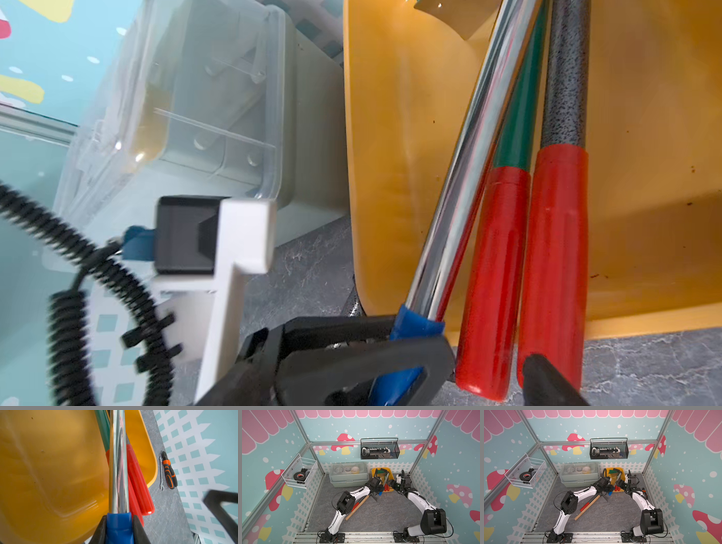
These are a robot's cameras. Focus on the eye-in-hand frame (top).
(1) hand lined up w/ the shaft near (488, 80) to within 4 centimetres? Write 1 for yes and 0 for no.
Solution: 0
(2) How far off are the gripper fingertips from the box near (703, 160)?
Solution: About 22.2 centimetres from the box near (703, 160).
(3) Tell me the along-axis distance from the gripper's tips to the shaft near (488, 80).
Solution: 12.7 centimetres ahead.
